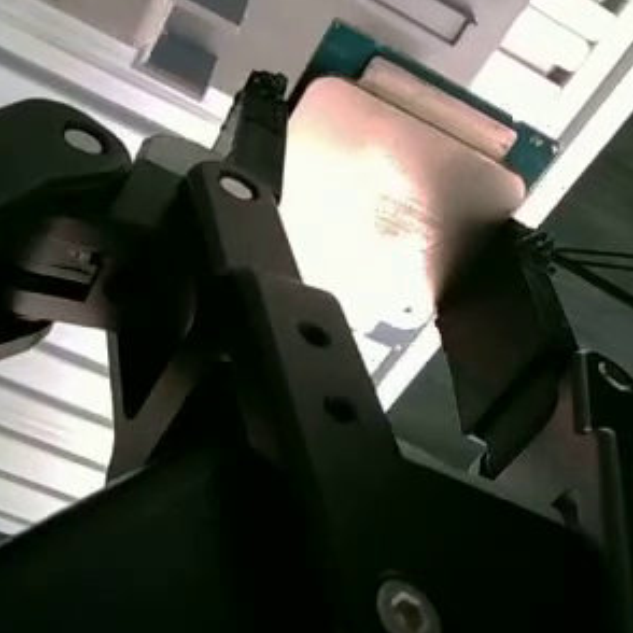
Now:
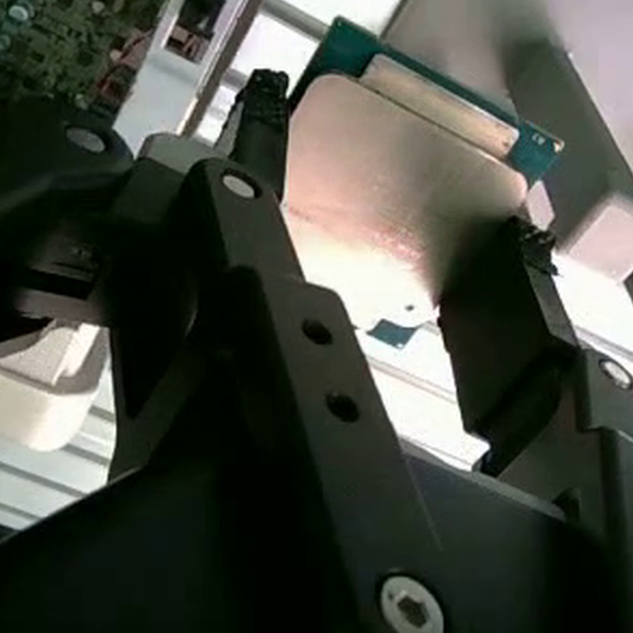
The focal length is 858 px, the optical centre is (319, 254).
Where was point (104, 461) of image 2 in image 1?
out of view
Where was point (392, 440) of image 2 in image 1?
on the gripper
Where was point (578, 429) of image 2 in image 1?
on the gripper
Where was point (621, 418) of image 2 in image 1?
on the gripper
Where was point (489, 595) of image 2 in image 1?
on the gripper
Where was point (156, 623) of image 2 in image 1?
on the gripper
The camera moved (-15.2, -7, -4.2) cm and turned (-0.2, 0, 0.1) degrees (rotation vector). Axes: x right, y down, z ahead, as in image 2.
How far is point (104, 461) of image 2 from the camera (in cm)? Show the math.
Same point in image 1: out of view, so can't triangulate
Depth by eye ≈ 55.5 cm
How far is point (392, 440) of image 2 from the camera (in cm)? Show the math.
Same point in image 1: it moves with the camera, so can't triangulate
Depth by eye ≈ 7.8 cm
